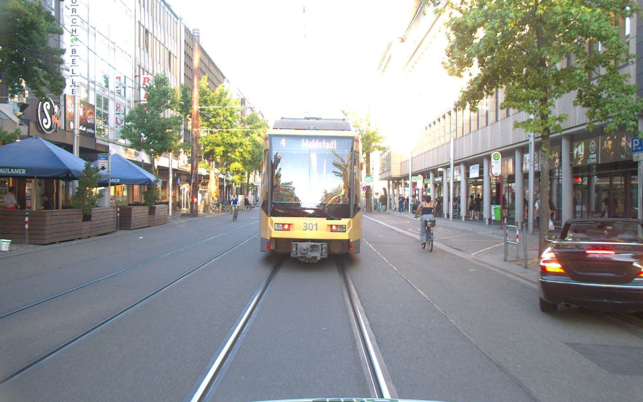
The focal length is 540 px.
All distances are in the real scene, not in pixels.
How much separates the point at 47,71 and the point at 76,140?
6.16 meters

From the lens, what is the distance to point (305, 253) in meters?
10.9

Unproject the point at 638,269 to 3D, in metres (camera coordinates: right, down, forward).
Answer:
(3.87, 0.85, 6.71)

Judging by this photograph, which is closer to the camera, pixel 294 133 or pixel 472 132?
pixel 294 133

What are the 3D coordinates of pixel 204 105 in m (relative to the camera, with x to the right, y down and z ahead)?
(-10.06, -7.20, 44.37)

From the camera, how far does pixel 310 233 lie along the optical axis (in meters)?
11.2

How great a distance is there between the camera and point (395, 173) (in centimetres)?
6236

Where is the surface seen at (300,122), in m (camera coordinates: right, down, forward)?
(-0.59, -1.66, 12.49)

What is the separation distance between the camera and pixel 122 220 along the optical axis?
2377 cm

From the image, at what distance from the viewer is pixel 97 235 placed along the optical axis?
20.1 metres

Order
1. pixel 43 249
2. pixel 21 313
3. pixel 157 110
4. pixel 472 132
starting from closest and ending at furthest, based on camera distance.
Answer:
1. pixel 21 313
2. pixel 43 249
3. pixel 157 110
4. pixel 472 132

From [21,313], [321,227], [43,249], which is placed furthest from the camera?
[43,249]

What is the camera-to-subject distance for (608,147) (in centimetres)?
1835

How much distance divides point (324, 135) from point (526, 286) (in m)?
5.13

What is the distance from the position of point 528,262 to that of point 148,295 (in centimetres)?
1022

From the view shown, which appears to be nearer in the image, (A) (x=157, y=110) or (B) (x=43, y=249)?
(B) (x=43, y=249)

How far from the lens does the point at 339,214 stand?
37.7ft

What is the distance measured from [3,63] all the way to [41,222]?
478 centimetres

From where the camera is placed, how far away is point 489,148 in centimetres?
3006

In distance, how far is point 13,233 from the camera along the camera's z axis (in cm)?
1617

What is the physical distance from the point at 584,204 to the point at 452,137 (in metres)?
13.0

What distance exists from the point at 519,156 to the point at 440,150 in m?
15.8

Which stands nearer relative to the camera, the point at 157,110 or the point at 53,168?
the point at 53,168
